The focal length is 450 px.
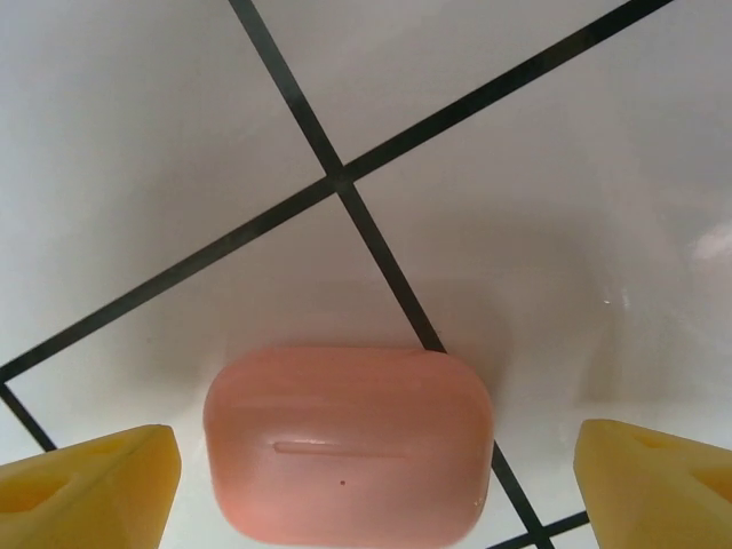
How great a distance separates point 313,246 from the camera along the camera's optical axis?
97 millimetres

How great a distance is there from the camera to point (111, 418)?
0.366 ft

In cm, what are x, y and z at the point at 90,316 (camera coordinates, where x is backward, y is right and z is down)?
(-10.5, -6.4, 0.9)

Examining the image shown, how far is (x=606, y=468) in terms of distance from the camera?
0.268 ft

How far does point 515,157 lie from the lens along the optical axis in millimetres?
90

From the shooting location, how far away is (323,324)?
0.332 ft

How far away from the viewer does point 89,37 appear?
8.9 cm

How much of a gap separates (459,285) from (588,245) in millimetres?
28

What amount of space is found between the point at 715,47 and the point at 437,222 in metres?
0.059

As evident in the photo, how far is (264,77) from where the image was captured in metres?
0.089

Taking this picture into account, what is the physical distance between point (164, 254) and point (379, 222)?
1.89 inches

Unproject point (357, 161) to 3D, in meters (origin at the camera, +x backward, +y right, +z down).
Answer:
(-0.092, -0.002, -0.024)

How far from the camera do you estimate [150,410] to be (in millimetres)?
110

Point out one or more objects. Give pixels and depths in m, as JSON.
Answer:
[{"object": "pink case", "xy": [349, 439], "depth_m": 0.089}]

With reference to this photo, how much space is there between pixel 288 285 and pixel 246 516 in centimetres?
5.0
